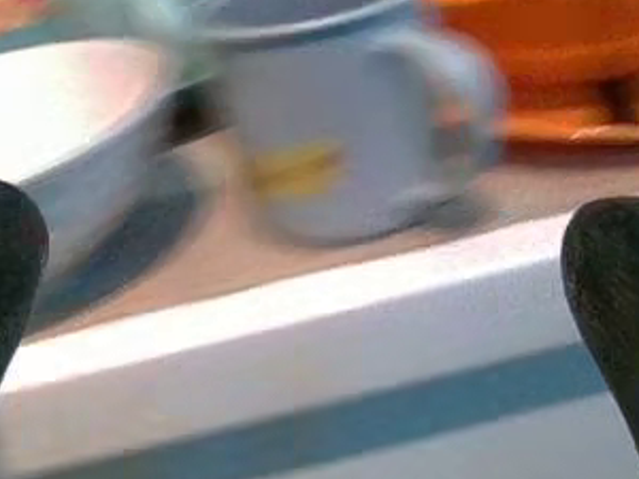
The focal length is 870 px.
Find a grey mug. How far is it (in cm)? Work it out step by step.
Position in the image: (341, 84)
Endpoints: (236, 133), (484, 54)
Size in pixels = √((484 − 236)² + (133 − 54)²) = 260 px
Actual size ≈ 8.3 cm
Depth = focal length × actual size / size in pixels = 870 × 8.3 / 260 = 27.8 cm
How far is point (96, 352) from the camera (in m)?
0.265
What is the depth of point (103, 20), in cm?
39.3
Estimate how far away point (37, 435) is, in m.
0.263
